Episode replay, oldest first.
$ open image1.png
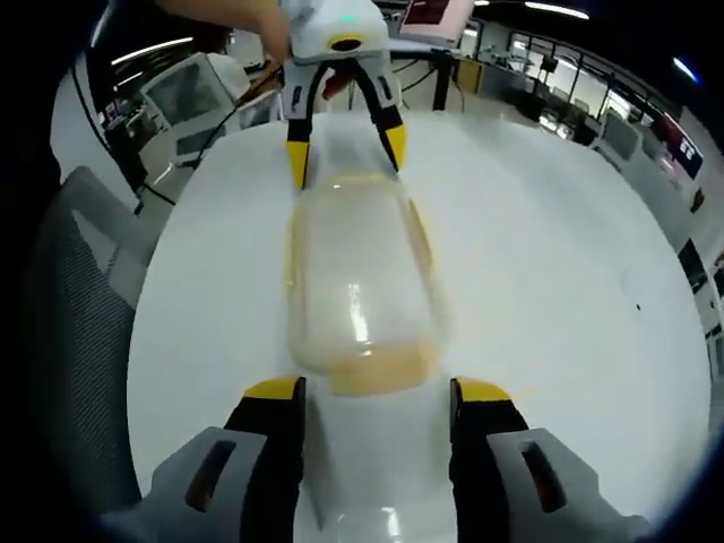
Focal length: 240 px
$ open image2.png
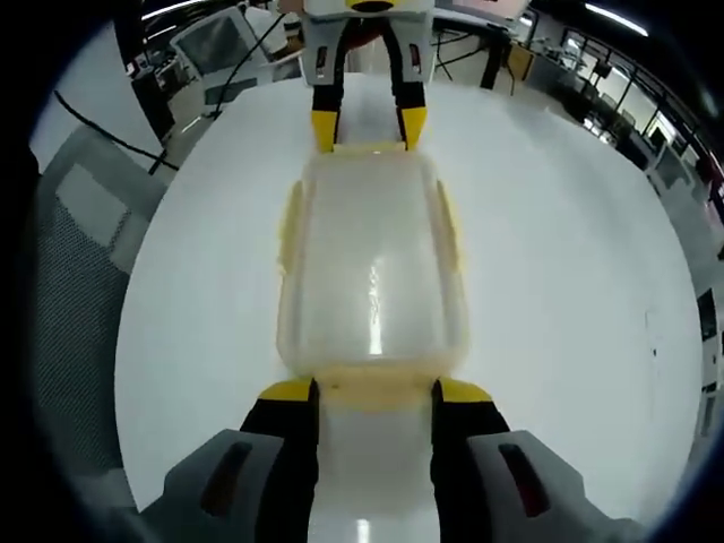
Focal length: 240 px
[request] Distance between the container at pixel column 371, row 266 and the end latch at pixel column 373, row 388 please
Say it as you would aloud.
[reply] Seventy-one millimetres
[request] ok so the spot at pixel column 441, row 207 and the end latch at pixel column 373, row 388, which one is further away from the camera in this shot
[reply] The spot at pixel column 441, row 207
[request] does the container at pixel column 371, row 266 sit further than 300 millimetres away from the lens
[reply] No
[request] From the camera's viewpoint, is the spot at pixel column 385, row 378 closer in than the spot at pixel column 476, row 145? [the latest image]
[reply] Yes
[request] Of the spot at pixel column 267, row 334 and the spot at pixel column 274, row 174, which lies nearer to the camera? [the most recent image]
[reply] The spot at pixel column 267, row 334
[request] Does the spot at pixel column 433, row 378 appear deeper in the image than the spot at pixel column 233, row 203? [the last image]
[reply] No
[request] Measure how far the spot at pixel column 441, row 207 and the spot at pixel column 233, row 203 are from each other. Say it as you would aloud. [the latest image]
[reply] One hundred seventy-two millimetres
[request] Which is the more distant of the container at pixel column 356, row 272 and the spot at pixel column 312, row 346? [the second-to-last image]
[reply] The container at pixel column 356, row 272
